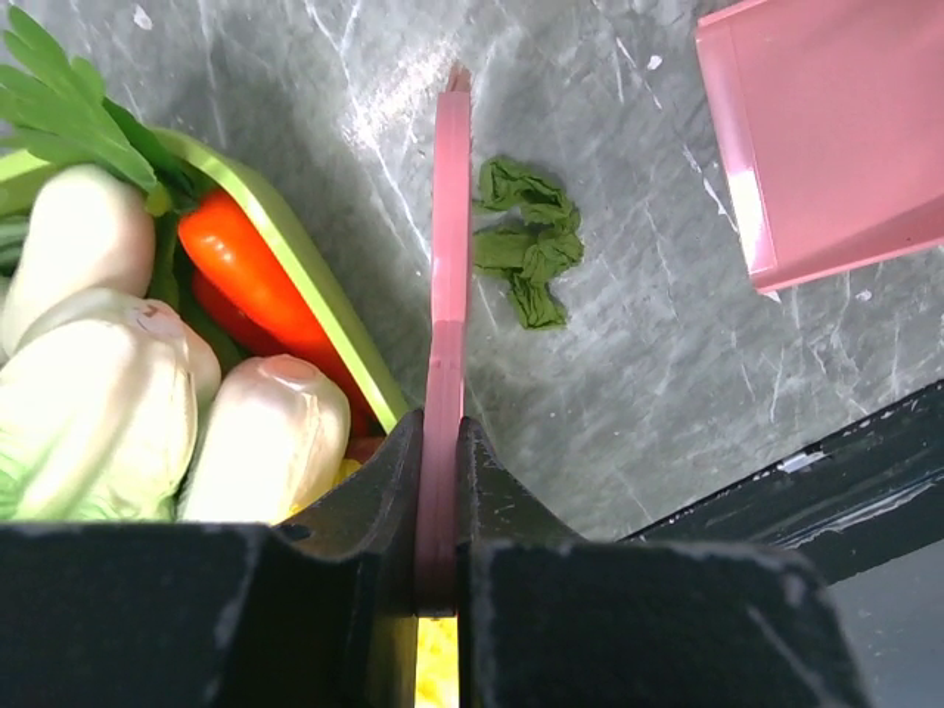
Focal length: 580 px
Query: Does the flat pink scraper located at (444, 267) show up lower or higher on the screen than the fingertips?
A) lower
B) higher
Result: B) higher
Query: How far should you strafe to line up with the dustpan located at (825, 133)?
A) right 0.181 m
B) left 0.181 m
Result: A) right 0.181 m
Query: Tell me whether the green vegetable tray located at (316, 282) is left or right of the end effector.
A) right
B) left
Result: B) left
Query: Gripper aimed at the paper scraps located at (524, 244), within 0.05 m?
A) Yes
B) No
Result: B) No
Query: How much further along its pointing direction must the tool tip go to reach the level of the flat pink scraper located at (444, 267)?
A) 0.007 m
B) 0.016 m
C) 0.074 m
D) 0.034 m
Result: D) 0.034 m
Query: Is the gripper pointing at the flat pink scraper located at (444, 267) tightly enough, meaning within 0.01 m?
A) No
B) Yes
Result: A) No
